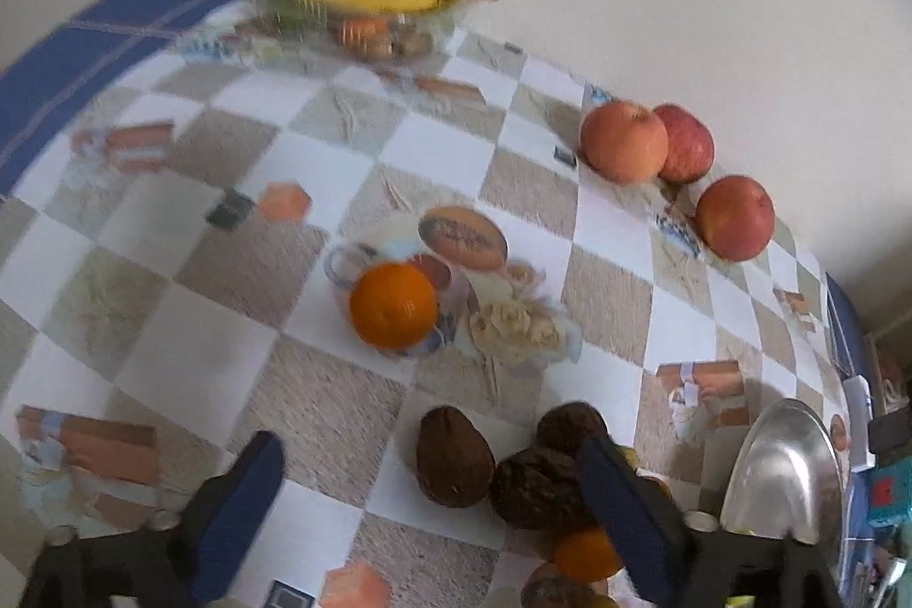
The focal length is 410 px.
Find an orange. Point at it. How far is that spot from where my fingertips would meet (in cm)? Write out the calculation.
Where the fingertips would meet: at (428, 426), depth ~ 13.1 cm
Orange: at (394, 300), depth ~ 17.2 cm
Ahead = object depth - fingertip depth = 17.2 - 13.1 = 4.1 cm
Right of the fingertips ~ -1.4 cm
Down from the fingertips ~ -4.3 cm
Distance = sqrt(ahead**2 + right**2 + down**2) = sqrt(4.1**2 + (-1.4)**2 + (-4.3)**2) = 6.1 cm
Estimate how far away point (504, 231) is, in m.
0.241
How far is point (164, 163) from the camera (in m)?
0.205
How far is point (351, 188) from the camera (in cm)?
22.8
